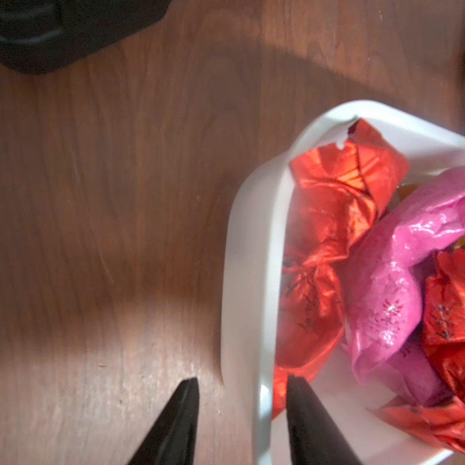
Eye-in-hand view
1. Which side should I shove the white storage box at pixel column 434, row 149 from, left or right, so it slides out of the frame across the closer side edge?
(A) left (B) right
A
2. Does moving the black case at pixel column 34, row 34 to the image centre require decreasing its x-coordinate?
(A) yes (B) no
B
